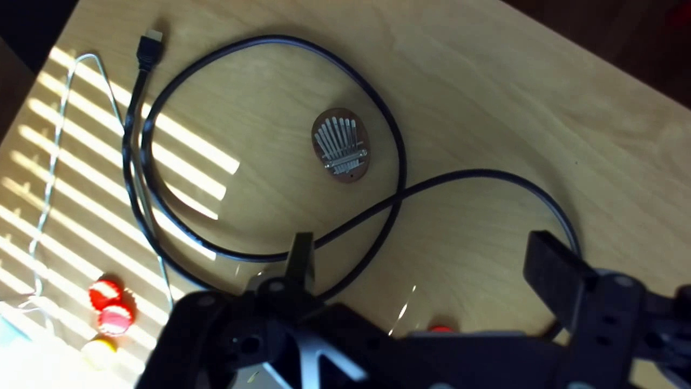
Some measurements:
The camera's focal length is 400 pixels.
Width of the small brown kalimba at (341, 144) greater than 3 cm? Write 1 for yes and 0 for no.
1

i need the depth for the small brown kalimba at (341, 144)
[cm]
Looks like 36.2 cm.

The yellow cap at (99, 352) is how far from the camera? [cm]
Somewhere near 40.0 cm.

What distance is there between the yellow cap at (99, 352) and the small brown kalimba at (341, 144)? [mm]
My estimate is 321 mm.

